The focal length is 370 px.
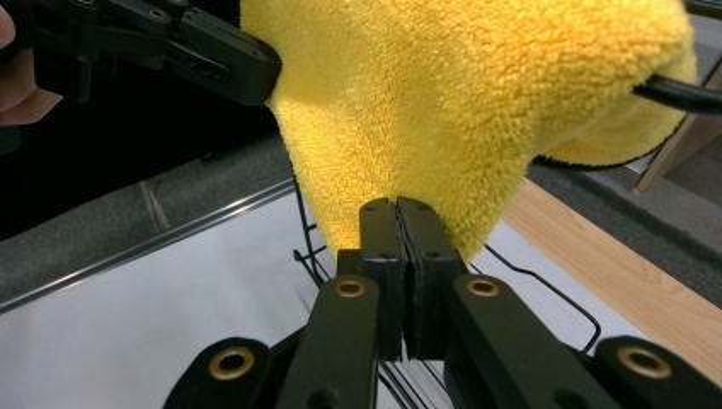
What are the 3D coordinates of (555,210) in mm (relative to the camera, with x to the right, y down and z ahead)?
(227, 7, 428)

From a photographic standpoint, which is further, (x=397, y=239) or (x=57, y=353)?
(x=57, y=353)

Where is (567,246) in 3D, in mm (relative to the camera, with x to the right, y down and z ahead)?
(221, 45, 392)

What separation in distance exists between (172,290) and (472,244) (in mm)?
333

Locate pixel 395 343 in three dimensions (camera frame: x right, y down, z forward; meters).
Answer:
(0.008, 0.030, 0.079)

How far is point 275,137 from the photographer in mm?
1581

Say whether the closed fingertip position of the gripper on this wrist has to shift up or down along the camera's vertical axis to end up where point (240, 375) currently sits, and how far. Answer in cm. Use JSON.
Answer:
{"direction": "down", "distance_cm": 1.8}

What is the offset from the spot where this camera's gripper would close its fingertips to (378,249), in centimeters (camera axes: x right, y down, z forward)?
(-0.5, 0.3, -3.2)

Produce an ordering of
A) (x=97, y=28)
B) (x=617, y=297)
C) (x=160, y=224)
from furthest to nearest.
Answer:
(x=160, y=224) → (x=617, y=297) → (x=97, y=28)

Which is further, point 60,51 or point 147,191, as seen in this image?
point 147,191

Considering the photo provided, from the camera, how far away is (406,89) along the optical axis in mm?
117

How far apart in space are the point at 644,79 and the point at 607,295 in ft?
1.171

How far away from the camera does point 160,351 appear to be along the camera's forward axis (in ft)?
1.009

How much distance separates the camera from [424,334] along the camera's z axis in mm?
79

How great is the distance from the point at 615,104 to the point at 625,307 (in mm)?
355

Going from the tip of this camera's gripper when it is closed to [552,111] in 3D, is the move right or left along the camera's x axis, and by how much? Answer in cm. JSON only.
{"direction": "right", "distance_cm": 2.9}

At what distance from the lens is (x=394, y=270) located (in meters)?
0.077

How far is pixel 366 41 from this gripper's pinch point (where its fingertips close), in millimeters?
61

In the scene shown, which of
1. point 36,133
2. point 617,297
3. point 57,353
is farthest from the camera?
point 36,133

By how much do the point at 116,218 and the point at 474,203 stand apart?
4.779 ft

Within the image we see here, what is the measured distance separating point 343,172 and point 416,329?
7.7 centimetres

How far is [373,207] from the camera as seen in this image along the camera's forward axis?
105mm

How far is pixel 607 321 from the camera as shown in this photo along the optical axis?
0.312 m

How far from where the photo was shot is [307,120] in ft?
0.500

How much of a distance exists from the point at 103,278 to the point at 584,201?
1343 millimetres

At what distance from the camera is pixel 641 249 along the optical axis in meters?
1.099

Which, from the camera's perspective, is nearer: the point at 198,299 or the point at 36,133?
the point at 198,299
